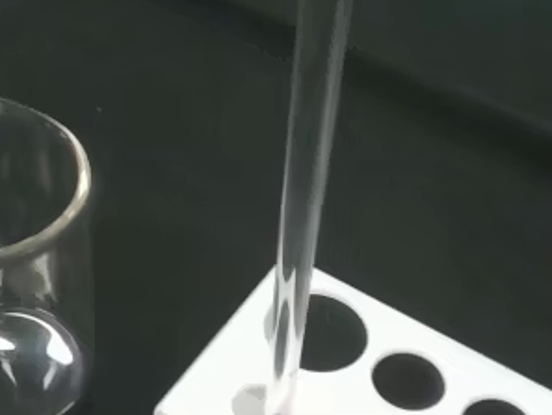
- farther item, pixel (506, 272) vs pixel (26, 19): Pixel (26, 19)
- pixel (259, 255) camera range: 469 millimeters
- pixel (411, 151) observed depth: 524 millimeters
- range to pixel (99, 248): 463 millimeters
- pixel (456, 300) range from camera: 463 millimeters
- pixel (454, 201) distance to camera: 504 millimeters
